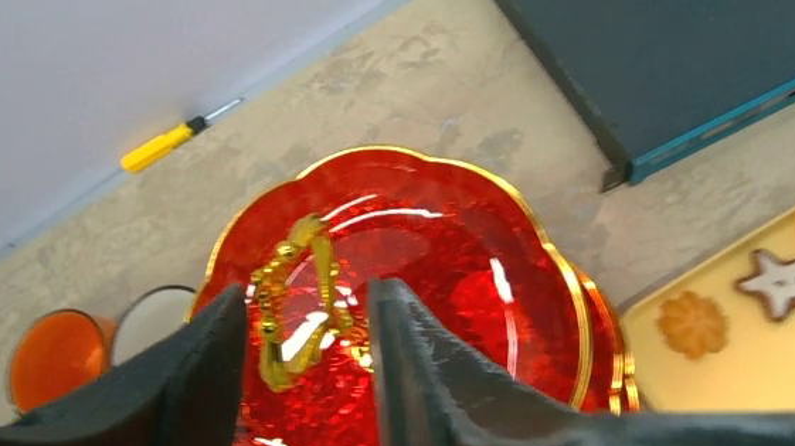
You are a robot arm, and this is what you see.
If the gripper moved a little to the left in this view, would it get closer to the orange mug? yes
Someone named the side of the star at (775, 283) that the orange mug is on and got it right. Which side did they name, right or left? left
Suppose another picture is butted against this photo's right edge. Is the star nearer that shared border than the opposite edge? yes
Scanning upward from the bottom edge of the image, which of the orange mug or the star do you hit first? the orange mug
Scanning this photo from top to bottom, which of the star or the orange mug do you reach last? the orange mug
